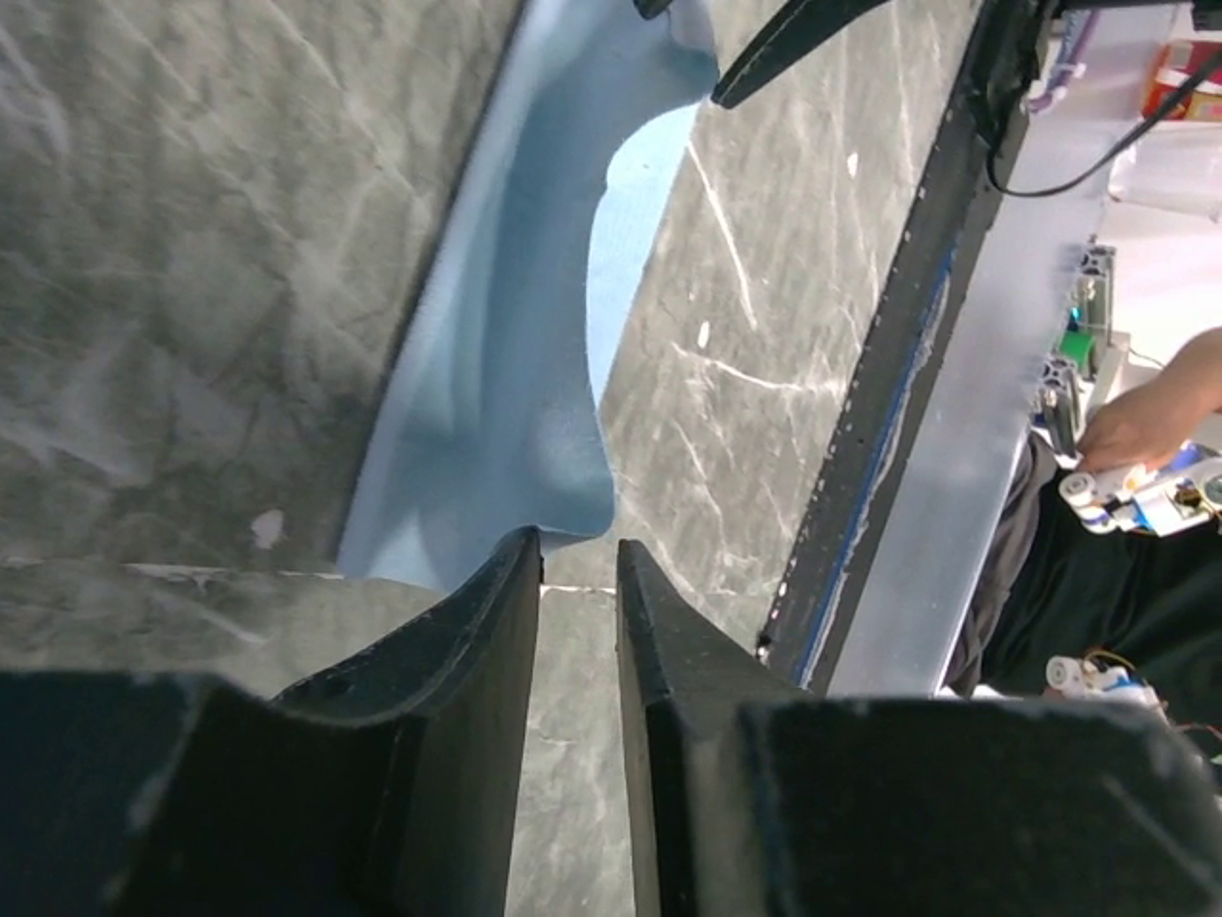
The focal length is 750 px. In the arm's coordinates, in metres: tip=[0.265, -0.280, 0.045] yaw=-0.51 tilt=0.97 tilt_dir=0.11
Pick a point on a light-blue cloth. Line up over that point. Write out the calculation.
Light-blue cloth: at (485, 447)
Going straight down, the gripper lands at: (502, 518)
Gap right in the picture ≈ 0.002 m
Gap up in the picture ≈ 0.014 m
Picture right, in the arm's axes = (cos(yaw), sin(yaw)) = (cos(-0.51), sin(-0.51)) = (0.873, -0.488)
Picture up, in the arm's axes = (-sin(yaw), cos(yaw)) = (0.488, 0.873)
Move = gap right × picture right + gap up × picture up = 0.002 × (0.873, -0.488) + 0.014 × (0.488, 0.873) = (0.009, 0.011) m
Target = tip + move = (0.265, -0.280) + (0.009, 0.011) = (0.274, -0.269) m
Length of the move = √(0.009² + 0.011²) = 0.014 m
Lined up already (within 0.02 m)? 0.014 < 0.02, so yes
